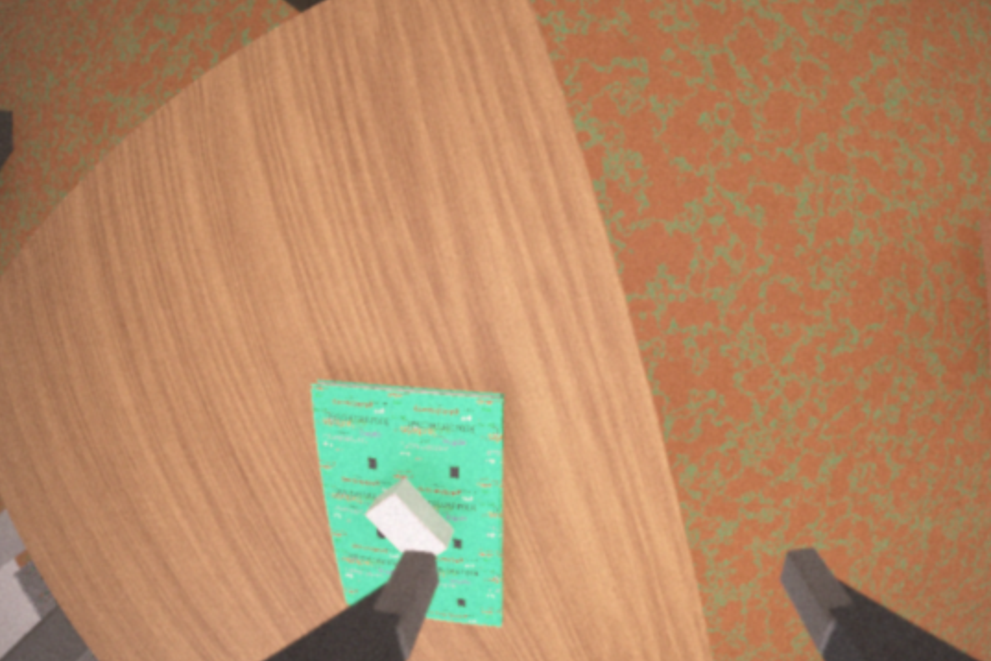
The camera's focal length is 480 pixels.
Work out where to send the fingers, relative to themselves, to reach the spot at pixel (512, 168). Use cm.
Estimate: 5.7 cm to the left, 13.7 cm up and 25.2 cm forward.
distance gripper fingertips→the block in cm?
28.1 cm away.
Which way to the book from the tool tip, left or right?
Left, I think.
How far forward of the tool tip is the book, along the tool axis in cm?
Around 24.1 cm forward.
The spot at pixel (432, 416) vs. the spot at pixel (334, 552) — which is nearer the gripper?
The answer is the spot at pixel (432, 416).
